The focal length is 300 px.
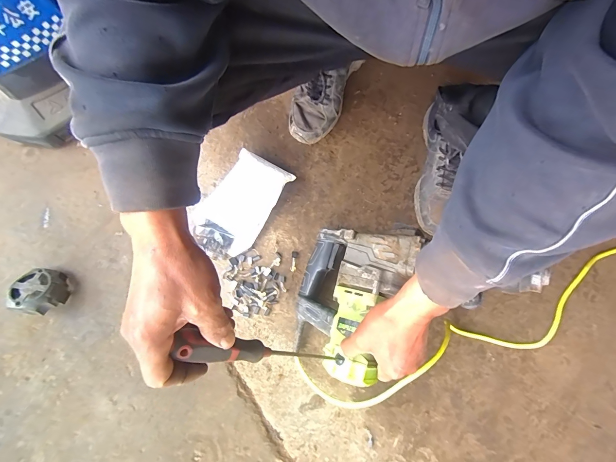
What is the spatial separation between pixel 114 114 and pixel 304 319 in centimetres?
43.2

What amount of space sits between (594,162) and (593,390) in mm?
592

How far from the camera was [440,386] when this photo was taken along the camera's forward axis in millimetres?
565

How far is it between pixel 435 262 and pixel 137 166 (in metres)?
0.306

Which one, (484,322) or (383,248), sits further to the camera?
(484,322)

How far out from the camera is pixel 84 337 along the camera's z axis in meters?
0.564

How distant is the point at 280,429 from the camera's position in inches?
21.57

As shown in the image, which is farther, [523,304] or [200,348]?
[523,304]

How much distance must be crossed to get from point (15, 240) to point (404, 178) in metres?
0.807

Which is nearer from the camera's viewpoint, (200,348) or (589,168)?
(589,168)

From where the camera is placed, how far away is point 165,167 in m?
0.250

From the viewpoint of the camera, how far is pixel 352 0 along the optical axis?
0.763 ft

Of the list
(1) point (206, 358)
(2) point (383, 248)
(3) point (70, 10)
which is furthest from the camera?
(2) point (383, 248)

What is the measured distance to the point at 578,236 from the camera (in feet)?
0.838

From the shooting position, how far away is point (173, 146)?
253mm

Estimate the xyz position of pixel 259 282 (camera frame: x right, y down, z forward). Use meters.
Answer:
(-0.096, 0.102, 0.588)

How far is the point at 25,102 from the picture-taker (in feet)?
1.935

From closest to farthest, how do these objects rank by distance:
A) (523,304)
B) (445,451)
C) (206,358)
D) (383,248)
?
(206,358) < (383,248) < (445,451) < (523,304)

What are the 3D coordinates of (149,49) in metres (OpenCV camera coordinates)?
(-0.127, -0.145, 0.236)

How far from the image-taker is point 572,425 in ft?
1.817

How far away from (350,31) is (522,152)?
0.593 feet

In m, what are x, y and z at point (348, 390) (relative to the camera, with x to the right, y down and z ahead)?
(0.075, 0.298, 0.558)

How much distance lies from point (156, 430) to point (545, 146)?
69.2 centimetres
